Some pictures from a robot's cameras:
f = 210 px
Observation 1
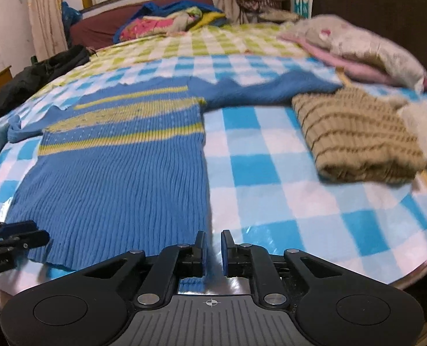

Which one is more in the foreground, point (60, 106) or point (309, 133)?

Point (309, 133).

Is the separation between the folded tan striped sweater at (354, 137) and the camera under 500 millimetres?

Yes.

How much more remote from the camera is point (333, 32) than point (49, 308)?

563 millimetres.

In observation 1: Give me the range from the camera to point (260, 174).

259 millimetres.

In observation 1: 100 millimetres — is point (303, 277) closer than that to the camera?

Yes.

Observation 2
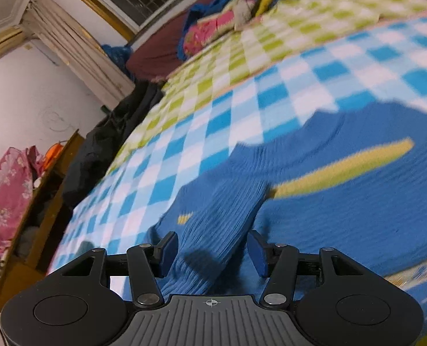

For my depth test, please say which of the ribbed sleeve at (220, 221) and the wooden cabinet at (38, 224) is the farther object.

The wooden cabinet.

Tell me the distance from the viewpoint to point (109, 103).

2070 millimetres.

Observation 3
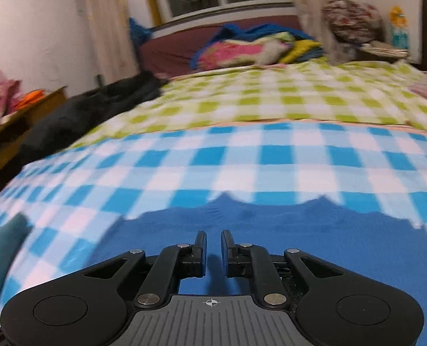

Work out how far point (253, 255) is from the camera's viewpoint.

87 millimetres.

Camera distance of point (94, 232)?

256 millimetres.

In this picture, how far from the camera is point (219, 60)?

1461 millimetres.

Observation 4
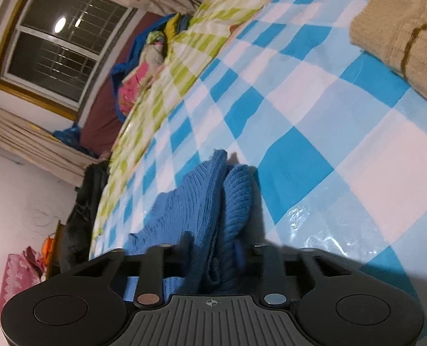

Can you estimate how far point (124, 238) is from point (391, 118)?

461 millimetres.

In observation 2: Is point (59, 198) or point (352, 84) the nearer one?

Point (352, 84).

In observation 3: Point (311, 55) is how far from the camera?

1281 millimetres.

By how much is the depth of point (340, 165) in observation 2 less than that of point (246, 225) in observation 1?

36 millimetres.

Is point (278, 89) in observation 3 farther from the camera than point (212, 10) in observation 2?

No.

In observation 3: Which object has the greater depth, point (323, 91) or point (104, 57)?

Point (104, 57).

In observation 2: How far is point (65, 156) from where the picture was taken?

1224 millimetres.

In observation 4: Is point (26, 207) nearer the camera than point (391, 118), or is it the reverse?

Point (391, 118).

